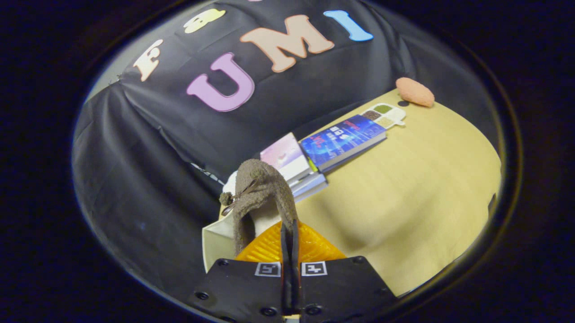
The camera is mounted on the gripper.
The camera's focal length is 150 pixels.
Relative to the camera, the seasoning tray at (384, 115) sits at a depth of 47.6 cm.
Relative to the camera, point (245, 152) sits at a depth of 82.7 cm.
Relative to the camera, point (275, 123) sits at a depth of 73.8 cm.
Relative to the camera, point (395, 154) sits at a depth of 37.0 cm.
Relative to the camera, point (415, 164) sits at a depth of 30.7 cm.
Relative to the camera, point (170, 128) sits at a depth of 61.6 cm.
